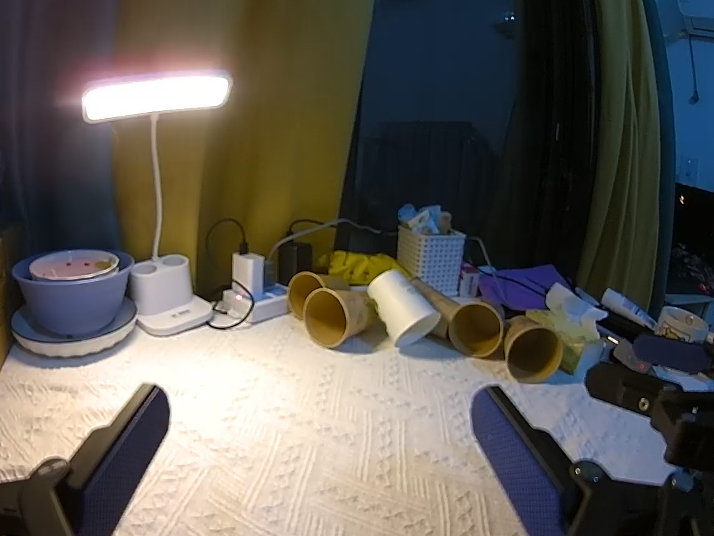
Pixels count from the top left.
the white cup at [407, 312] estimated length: 3.7 inches
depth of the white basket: 25.0 inches
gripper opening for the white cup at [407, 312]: 2.2 inches
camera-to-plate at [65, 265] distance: 17.1 inches
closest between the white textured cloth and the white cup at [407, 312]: The white textured cloth
